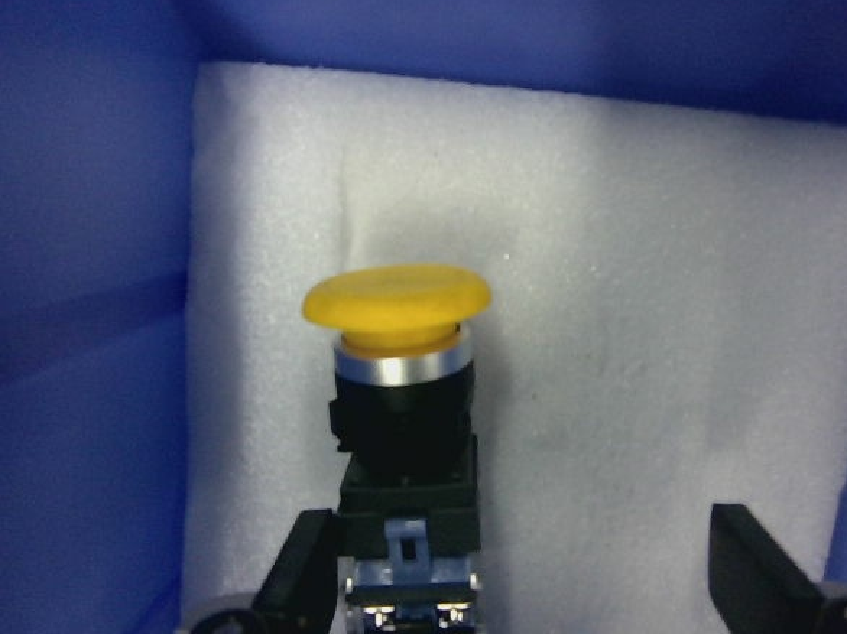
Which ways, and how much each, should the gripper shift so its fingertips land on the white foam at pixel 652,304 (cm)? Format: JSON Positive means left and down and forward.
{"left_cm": -3.3, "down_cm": -5.3, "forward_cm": 1.1}
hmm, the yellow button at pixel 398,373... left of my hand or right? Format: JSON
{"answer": "left"}
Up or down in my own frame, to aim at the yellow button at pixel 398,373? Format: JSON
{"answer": "up"}
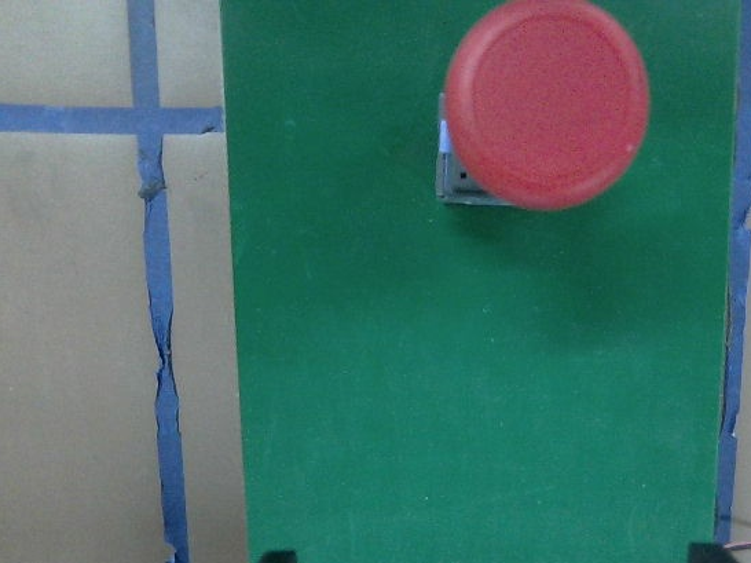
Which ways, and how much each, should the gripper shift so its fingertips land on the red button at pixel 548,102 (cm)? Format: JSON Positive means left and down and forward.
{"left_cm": -1.0, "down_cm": -10.7, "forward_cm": -1.7}
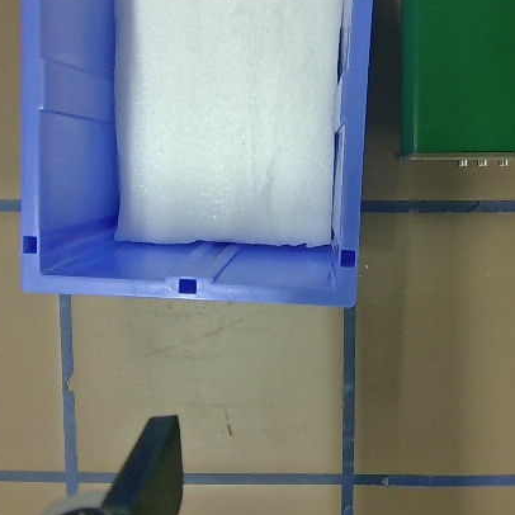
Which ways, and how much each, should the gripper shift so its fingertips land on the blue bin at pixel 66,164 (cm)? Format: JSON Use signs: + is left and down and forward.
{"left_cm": 17.2, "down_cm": -6.7, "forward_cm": 22.8}
